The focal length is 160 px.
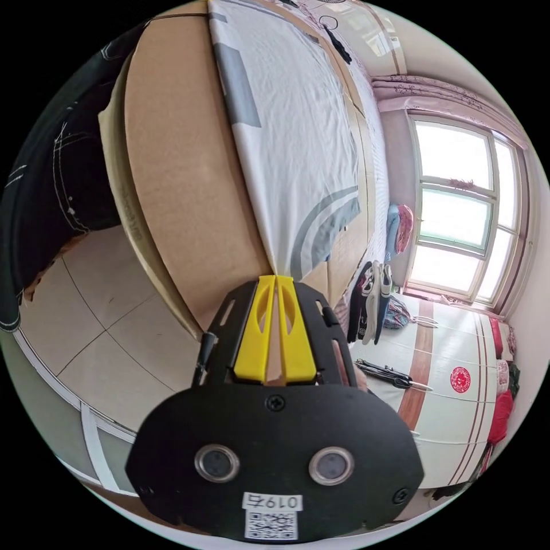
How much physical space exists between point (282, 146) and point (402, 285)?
4089mm

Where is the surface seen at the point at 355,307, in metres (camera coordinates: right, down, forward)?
(0.481, 0.185, 0.910)

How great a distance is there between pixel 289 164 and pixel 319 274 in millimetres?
282

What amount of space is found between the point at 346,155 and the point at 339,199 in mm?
210

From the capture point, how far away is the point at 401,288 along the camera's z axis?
309.4 centimetres

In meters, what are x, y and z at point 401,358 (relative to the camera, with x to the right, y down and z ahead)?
(1.861, 1.210, 1.780)

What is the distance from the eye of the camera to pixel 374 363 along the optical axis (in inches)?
74.99

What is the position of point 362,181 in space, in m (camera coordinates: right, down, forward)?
(0.435, -0.493, 0.665)

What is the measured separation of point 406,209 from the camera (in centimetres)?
196.6

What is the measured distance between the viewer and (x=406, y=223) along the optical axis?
6.668 ft

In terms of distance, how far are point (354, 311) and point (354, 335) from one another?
0.253 m

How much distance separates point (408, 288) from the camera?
3038 mm

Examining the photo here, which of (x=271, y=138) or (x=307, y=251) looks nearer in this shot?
(x=271, y=138)

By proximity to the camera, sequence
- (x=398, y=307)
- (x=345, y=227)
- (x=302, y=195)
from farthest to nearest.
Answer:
(x=398, y=307)
(x=345, y=227)
(x=302, y=195)

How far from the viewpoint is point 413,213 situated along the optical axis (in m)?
2.254

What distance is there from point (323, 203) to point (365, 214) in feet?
1.989

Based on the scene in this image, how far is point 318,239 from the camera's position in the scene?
348 millimetres

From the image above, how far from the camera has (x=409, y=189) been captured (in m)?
2.080

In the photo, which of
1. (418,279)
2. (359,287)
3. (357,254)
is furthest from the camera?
(418,279)

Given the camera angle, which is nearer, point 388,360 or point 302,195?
point 302,195

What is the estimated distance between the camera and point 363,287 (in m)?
0.887

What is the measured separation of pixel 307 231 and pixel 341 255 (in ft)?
0.939

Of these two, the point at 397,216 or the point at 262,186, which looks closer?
the point at 262,186
